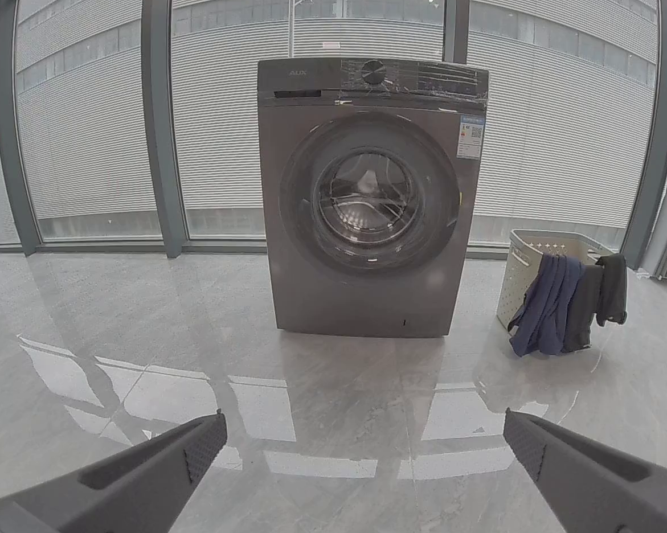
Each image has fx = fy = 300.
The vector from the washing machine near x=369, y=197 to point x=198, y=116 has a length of 118.8 cm.
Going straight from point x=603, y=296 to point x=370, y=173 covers 86.7 cm.
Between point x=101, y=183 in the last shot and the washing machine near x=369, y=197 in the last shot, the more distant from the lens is point x=101, y=183 in the last shot.
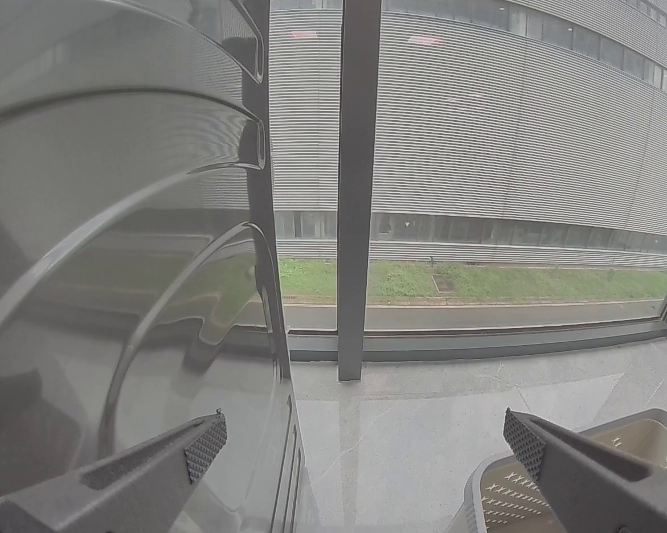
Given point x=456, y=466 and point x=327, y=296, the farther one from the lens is point x=327, y=296.
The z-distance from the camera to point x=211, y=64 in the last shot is 16.1 cm.
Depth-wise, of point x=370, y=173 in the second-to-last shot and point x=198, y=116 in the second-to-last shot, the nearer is point x=370, y=173 in the second-to-last shot.
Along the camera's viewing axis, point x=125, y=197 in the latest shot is 10.6 cm out.
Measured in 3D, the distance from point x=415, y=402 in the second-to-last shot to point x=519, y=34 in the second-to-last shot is 174.1 cm.
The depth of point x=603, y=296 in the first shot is 74.8 cm.
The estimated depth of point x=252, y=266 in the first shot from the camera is 150.3 cm.
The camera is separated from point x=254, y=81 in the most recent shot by 24.0 cm.
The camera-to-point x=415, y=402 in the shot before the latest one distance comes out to 73.1 cm.
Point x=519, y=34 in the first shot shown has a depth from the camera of 108.2 cm.
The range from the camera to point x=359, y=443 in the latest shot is 63.4 cm.
